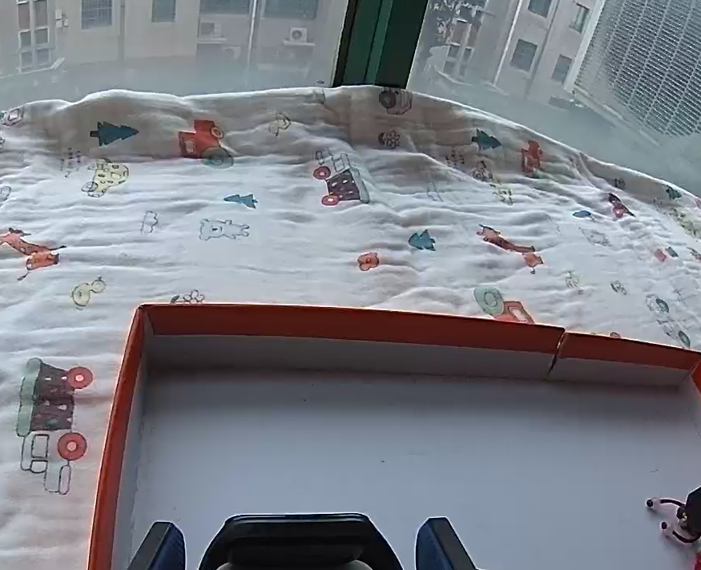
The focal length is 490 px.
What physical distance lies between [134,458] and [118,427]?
0.73 inches

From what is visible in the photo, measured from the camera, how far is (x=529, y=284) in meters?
0.284

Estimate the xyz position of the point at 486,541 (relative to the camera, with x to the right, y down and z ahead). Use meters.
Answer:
(0.051, 0.088, 0.153)

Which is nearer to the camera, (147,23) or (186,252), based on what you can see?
(186,252)

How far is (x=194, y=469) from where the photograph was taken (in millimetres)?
152

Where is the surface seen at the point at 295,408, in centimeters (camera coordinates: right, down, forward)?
(-2.1, 4.6, 18.1)

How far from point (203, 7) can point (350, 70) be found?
119mm

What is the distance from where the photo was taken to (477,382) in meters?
0.212

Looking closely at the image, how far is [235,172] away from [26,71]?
18.8 centimetres

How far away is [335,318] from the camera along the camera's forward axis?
0.614 feet

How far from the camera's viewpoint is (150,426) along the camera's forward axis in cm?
16.0

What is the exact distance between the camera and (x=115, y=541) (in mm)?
113

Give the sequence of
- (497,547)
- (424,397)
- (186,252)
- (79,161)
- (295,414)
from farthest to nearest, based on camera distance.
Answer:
(79,161) → (186,252) → (424,397) → (295,414) → (497,547)

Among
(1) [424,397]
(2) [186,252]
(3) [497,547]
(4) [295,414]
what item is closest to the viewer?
(3) [497,547]

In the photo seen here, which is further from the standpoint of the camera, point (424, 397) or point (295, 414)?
point (424, 397)

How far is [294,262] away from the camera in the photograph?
24.8 centimetres

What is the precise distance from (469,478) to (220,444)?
3.70 inches

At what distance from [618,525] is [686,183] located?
0.583 metres

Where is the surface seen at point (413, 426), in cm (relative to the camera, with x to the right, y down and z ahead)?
(2.5, 5.4, 18.6)

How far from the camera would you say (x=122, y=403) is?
0.137 m

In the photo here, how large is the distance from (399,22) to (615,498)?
1.057 ft

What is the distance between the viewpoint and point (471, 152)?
0.374 m

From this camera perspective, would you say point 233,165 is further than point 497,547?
Yes
